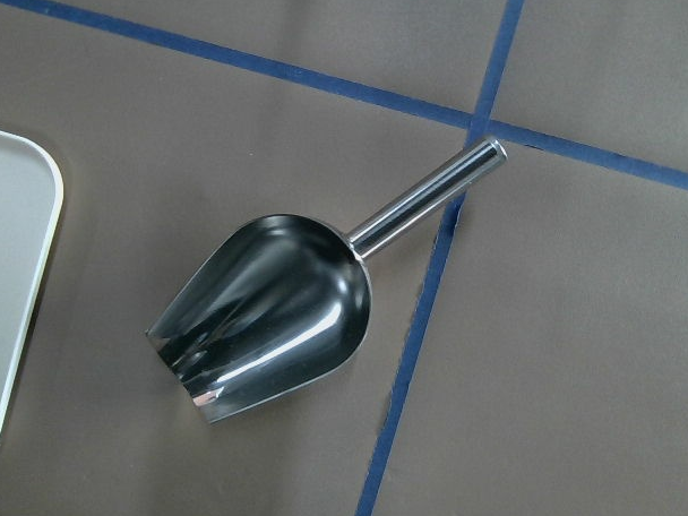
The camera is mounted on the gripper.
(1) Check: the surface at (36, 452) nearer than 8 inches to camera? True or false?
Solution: false
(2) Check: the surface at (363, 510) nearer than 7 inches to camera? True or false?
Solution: false
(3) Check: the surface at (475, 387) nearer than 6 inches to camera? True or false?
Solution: false
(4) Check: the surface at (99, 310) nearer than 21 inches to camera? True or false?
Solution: true
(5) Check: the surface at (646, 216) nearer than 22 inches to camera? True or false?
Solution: true
